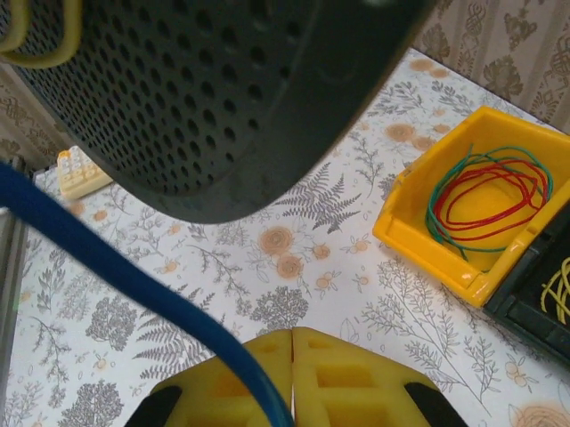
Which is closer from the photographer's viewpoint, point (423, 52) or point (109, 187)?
point (109, 187)

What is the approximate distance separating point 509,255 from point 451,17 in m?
0.419

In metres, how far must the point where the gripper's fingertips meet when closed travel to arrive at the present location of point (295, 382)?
0.029

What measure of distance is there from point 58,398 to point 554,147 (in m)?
0.543

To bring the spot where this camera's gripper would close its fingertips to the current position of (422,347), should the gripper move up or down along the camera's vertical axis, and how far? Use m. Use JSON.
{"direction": "down", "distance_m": 0.083}

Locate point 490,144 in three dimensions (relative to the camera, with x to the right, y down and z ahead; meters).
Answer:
(0.224, -0.076, 0.380)

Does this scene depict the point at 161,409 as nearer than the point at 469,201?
Yes

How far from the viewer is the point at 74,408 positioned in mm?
332

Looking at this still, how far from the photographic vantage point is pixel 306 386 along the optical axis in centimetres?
6.3

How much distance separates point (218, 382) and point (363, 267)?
1.032 feet

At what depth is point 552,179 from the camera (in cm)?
34.0

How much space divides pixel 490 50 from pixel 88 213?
62.3cm

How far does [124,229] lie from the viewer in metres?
0.475

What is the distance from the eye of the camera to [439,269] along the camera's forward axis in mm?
313

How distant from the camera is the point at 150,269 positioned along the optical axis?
42.2 centimetres

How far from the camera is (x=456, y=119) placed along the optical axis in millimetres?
484

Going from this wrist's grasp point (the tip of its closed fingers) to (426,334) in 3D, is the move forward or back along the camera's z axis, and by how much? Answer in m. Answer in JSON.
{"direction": "forward", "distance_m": 0.219}

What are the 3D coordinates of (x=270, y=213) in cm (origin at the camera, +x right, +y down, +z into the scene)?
(-2.2, 0.0, 44.2)

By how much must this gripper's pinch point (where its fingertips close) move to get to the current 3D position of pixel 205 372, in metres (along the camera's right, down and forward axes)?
(-0.017, -0.004, -0.025)

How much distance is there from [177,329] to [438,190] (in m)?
0.317

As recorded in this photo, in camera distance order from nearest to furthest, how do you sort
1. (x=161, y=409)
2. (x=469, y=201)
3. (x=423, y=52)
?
(x=161, y=409), (x=469, y=201), (x=423, y=52)

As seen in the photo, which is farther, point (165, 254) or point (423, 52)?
point (423, 52)

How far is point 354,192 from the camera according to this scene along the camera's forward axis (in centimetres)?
43.6

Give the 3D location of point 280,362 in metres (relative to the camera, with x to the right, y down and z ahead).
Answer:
(-0.001, 0.031, 0.071)

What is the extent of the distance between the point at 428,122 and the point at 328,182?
0.580ft

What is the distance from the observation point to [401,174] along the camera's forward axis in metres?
0.335

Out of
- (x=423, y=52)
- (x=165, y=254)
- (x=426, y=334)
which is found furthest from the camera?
(x=423, y=52)
